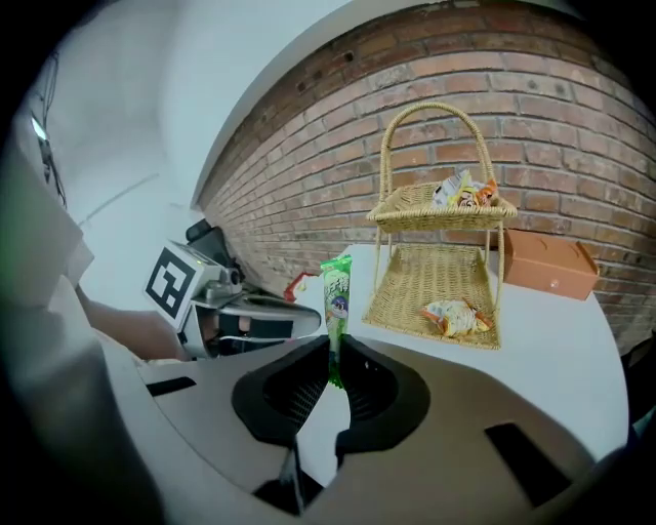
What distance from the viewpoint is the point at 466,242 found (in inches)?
14.96

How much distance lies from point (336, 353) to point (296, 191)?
68.1 centimetres

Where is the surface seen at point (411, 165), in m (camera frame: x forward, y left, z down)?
(0.363, -0.210, -0.261)

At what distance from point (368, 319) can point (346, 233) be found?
1.409ft

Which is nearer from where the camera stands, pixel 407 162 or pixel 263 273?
pixel 407 162

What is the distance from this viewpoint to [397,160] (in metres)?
0.376

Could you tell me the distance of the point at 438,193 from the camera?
0.157 m

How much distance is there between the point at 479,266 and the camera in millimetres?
268

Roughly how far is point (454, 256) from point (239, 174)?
3.796 feet

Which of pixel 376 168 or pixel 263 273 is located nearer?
pixel 376 168

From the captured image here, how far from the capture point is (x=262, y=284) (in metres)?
1.736

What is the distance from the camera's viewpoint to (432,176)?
34.8 cm

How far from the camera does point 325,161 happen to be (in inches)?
19.43

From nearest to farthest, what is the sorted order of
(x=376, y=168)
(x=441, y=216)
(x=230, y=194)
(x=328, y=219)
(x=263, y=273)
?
(x=441, y=216)
(x=376, y=168)
(x=328, y=219)
(x=230, y=194)
(x=263, y=273)

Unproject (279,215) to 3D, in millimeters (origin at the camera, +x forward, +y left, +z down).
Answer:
(815, 308, -248)

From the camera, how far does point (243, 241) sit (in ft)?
4.440

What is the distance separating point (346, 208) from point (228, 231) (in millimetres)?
1533

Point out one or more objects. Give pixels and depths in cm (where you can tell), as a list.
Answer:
- arched handle (436, 109)
- brick wall (534, 91)
- wicker basket (411, 292): 30.8 cm
- green snack packet (336, 290)
